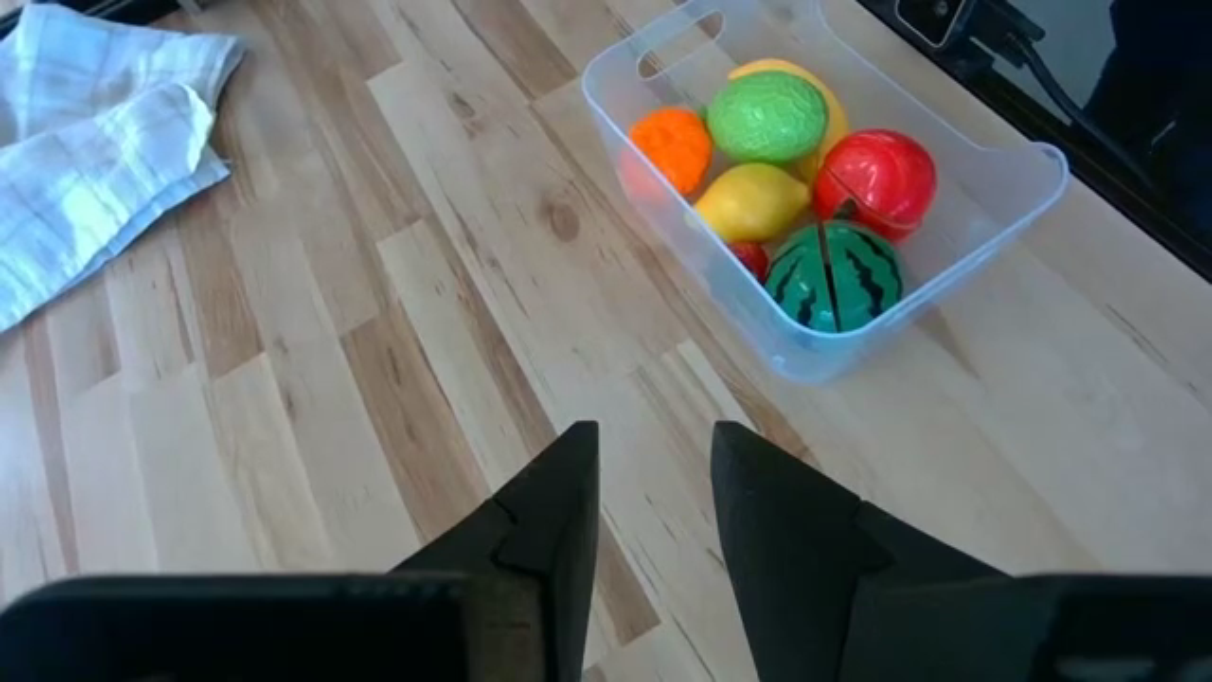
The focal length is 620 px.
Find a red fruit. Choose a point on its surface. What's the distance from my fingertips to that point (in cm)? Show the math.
Where the fingertips would meet: at (668, 455), depth ≈ 11.0 cm
Red fruit: at (877, 169), depth ≈ 29.6 cm
Ahead = object depth − fingertip depth = 29.6 − 11.0 = 18.6 cm
Right of the fingertips ≈ 11.9 cm
Down from the fingertips ≈ -10.5 cm
Total distance = √(ahead² + right² + down²) = √(18.6² + 11.9² + (-10.5)²) = 24.5 cm
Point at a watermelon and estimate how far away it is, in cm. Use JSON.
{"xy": [836, 287], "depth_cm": 27.4}
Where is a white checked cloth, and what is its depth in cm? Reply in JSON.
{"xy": [110, 86], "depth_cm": 47.1}
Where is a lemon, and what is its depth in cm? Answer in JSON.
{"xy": [750, 205], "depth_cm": 31.2}
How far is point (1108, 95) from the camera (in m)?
0.331
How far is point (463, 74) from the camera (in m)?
0.439
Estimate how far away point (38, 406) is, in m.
0.379
